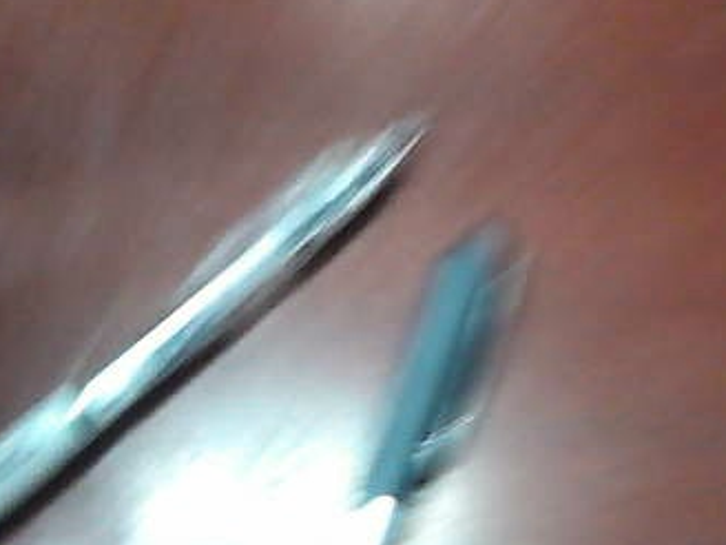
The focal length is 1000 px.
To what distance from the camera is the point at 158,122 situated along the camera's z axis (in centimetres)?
23.4

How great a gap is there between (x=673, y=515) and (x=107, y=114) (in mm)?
152

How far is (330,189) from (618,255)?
2.49 inches

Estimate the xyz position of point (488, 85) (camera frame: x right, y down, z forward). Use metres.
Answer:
(0.028, -0.042, 0.228)

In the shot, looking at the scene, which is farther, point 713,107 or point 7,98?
point 7,98

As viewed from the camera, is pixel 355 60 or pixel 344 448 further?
pixel 355 60

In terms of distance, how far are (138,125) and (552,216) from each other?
97 millimetres

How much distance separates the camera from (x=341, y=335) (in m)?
0.20

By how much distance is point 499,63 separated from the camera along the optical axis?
231 mm

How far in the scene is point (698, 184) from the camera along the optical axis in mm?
209

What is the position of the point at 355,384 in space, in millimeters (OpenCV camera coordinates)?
(-2, 22, 198)

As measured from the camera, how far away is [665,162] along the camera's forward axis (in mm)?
213

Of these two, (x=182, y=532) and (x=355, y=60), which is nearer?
(x=182, y=532)

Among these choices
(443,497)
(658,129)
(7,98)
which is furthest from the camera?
(7,98)

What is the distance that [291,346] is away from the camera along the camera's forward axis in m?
0.20

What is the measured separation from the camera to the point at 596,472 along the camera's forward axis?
0.604 feet

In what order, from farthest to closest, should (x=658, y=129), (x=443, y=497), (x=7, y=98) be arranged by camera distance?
(x=7, y=98)
(x=658, y=129)
(x=443, y=497)

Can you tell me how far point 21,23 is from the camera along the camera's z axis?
0.25 metres

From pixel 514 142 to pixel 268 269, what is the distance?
6.0 cm

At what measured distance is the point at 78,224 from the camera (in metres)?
0.22

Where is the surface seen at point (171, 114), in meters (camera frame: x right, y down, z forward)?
(-0.044, -0.036, 0.235)

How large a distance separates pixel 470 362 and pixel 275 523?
1.90 inches
